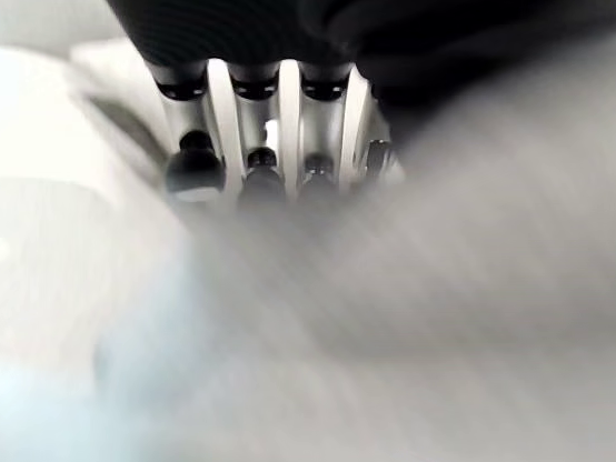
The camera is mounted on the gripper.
estimated depth of the surface at (437,367) (centimeters) ... 9.3
the surface at (370,362) distance from lens (centimeters) ... 10.3
depth reading for the surface at (252,141) (centimeters) ... 12.5
estimated 3D distance, the surface at (252,141) to the surface at (370,362) (centimeters) ... 8.4
distant one of the surface at (308,143), the surface at (138,332) ... surface at (138,332)
the surface at (458,161) depth from viewpoint (centimeters) ... 9.0
the surface at (405,254) depth estimate (centimeters) ... 9.9
